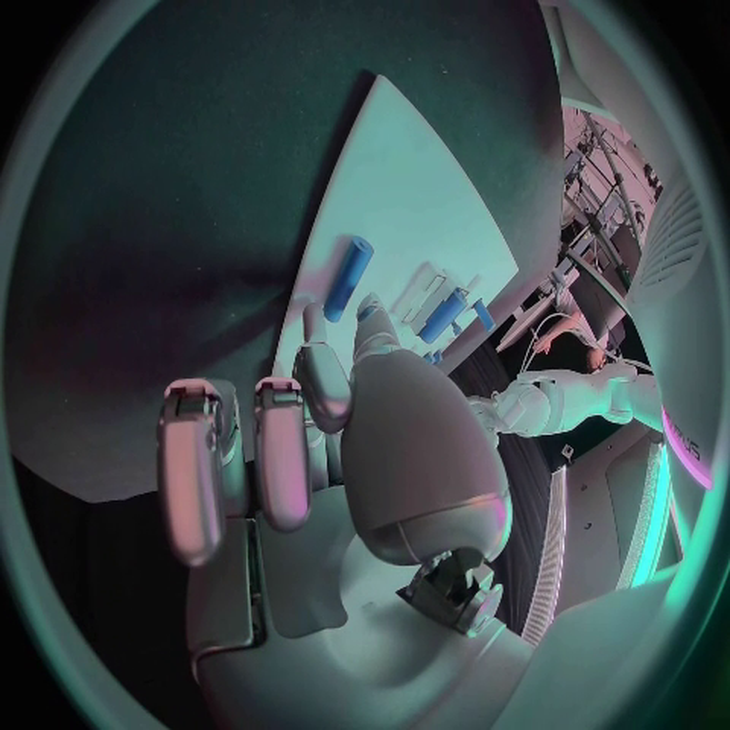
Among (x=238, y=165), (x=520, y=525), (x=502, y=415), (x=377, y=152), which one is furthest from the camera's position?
(x=520, y=525)

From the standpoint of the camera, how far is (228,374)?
152 millimetres

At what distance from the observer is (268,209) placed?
3.29 inches

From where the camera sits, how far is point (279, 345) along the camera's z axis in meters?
0.158

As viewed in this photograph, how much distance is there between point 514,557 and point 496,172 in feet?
6.406

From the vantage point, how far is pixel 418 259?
6.24 inches

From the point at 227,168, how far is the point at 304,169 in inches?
1.38

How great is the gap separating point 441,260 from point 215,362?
0.677ft

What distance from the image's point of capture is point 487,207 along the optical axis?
0.144m

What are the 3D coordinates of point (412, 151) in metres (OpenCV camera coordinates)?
(0.029, -0.093, 0.087)

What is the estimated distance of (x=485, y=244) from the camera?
7.28 inches

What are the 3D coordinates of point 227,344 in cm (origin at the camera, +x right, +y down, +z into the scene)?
(-9.5, -1.1, 13.0)

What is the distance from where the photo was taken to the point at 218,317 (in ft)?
0.364

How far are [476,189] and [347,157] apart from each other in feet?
0.370

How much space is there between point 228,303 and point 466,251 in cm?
21.1

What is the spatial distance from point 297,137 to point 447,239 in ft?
0.450

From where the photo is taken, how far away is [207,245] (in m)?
0.079

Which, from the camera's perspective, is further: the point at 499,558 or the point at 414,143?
the point at 499,558

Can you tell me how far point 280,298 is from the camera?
127 millimetres

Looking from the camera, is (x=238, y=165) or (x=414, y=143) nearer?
(x=238, y=165)

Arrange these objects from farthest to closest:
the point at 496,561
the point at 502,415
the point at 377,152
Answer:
the point at 496,561 → the point at 502,415 → the point at 377,152

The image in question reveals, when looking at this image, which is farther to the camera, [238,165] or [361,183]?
[361,183]

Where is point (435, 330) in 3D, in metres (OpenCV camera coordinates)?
(0.085, -0.029, 0.216)
